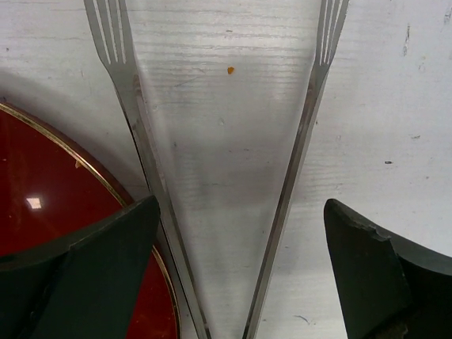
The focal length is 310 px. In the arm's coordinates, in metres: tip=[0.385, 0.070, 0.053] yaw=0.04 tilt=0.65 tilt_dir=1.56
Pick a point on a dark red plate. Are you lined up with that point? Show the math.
Dark red plate: at (57, 190)
Going straight down, the gripper lands at: (240, 183)
Offset right in the picture ≈ -0.106 m
Offset up in the picture ≈ -0.002 m
Picture right, in the arm's axes = (cos(yaw), sin(yaw)) = (cos(0.04), sin(0.04)) = (0.999, 0.040)
Picture up, in the arm's axes = (-sin(yaw), cos(yaw)) = (-0.040, 0.999)
Move = offset right × picture right + offset up × picture up = -0.106 × (0.999, 0.040) + (-0.002) × (-0.040, 0.999) = (-0.106, -0.006) m
Goal = tip + move = (0.385, 0.070) + (-0.106, -0.006) = (0.279, 0.064) m
Distance to move = √((-0.106)² + (-0.006)²) = 0.106 m
Lined up (within 0.02 m)? 0.106 ≥ 0.02, so no
